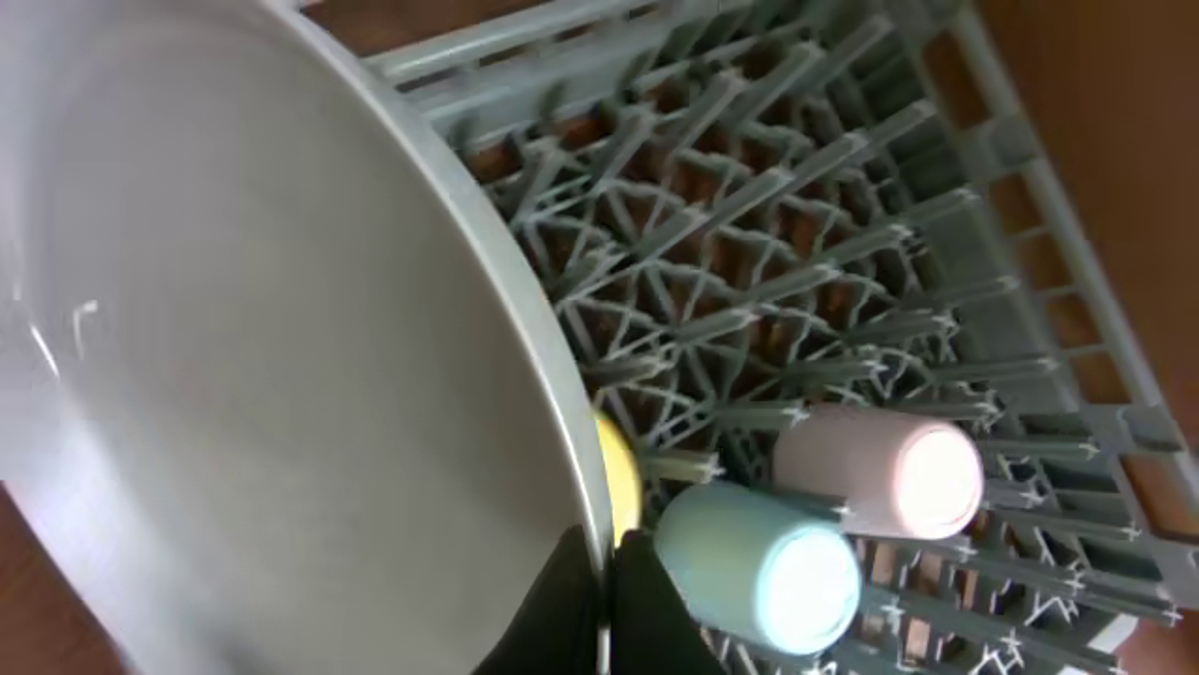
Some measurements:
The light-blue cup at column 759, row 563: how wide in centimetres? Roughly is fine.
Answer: ~6cm
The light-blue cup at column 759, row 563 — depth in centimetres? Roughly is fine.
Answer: ~26cm
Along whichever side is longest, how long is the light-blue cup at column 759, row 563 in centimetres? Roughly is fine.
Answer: ~10cm
